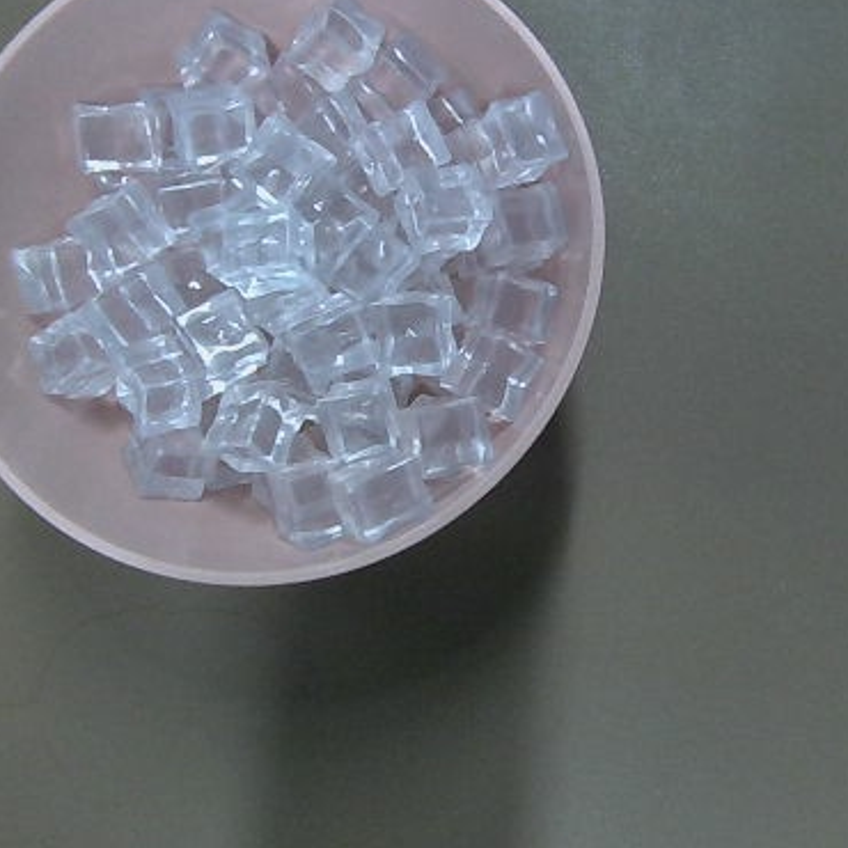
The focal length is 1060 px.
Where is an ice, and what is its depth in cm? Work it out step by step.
Location: (56, 283)
Edge pixels: (18, 284), (87, 267)
Apparent span = sqrt((87 - 18)**2 + (284 - 267)**2) = 71 px
Actual span ~ 2.2 cm
Distance = focal length * actual span / apparent span = 1060 * 2.2 / 71 = 32.8 cm
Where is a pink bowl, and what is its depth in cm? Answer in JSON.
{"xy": [101, 42], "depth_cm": 34.1}
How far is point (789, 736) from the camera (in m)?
0.371
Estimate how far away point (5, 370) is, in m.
0.331
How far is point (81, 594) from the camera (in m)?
0.391
